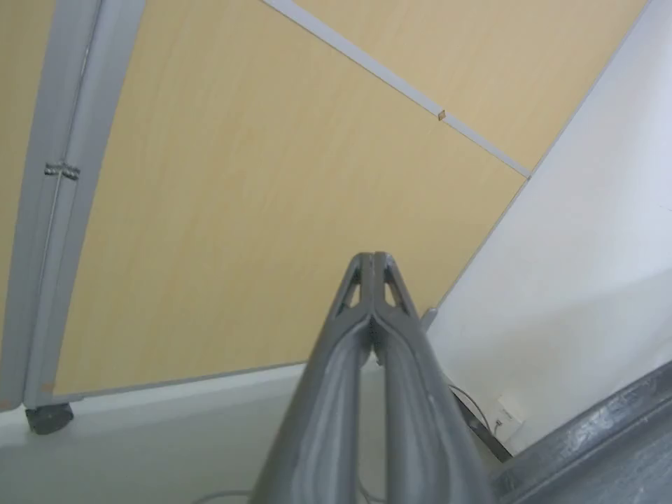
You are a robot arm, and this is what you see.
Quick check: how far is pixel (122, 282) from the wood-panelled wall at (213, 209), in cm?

That's roughly 17.2cm.

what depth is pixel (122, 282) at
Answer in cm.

Close to 55.2cm.

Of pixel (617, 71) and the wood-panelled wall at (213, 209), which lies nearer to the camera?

The wood-panelled wall at (213, 209) sits closer.

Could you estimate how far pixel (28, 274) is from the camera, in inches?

Approximately 18.7in.

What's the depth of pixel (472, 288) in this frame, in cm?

I'd estimate 112.2cm.

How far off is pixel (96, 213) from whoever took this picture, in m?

Roughly 0.477m from the viewpoint.

